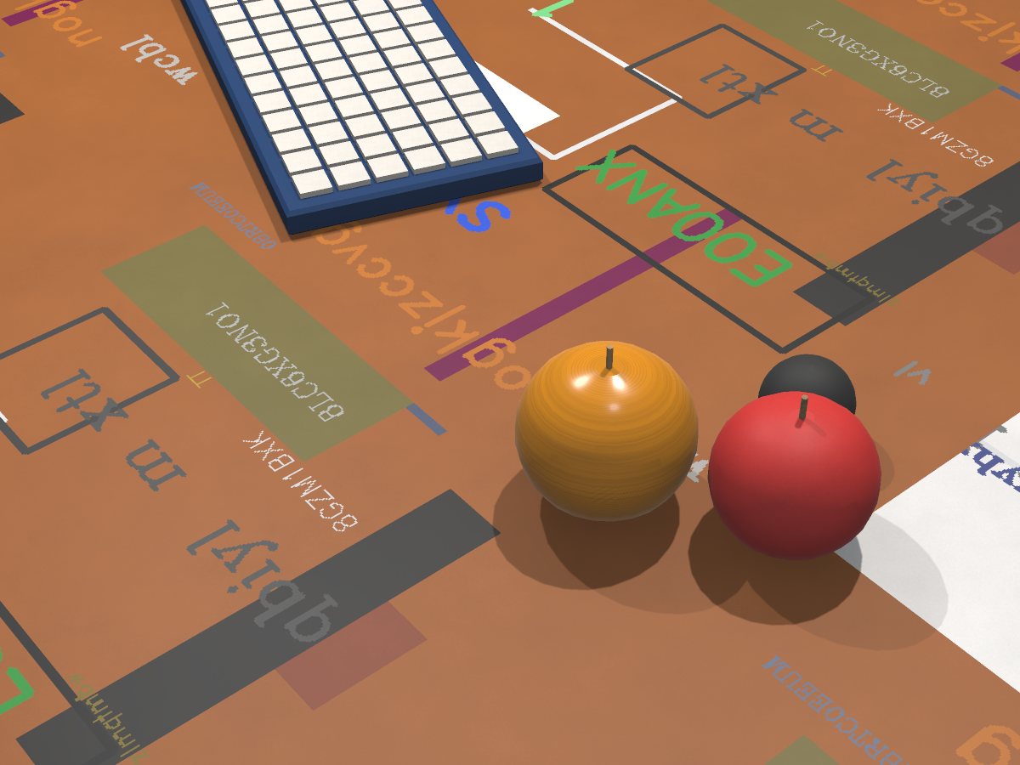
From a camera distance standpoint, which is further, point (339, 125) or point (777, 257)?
point (339, 125)

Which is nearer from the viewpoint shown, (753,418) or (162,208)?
(753,418)

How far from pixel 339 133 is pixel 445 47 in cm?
9.7

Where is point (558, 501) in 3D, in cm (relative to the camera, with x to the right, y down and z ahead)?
(1.8, 4.6, 67.5)

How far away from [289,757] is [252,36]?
0.467 metres

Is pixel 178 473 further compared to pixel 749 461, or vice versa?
pixel 178 473

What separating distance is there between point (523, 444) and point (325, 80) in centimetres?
31.7

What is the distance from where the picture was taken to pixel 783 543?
65.3 centimetres

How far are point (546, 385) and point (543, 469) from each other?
1.26 inches

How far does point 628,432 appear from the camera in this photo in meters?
0.654

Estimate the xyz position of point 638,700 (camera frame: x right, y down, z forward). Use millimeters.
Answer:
(46, 114, 630)

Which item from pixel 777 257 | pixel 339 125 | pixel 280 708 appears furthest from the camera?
pixel 339 125

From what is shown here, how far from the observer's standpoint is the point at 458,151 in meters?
0.863

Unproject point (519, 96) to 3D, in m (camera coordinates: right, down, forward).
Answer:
(0.005, -0.152, 0.932)

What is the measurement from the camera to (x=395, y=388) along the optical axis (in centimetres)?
75.7

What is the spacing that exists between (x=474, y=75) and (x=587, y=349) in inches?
11.44

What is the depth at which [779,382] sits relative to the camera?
2.320 feet

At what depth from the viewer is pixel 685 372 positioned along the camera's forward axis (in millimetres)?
764

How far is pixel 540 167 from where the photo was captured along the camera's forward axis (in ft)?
2.841

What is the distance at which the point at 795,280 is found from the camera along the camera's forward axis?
32.00 inches

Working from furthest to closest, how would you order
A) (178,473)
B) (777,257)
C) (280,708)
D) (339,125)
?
(339,125)
(777,257)
(178,473)
(280,708)

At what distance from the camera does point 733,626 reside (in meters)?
0.656

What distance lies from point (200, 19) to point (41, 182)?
149mm
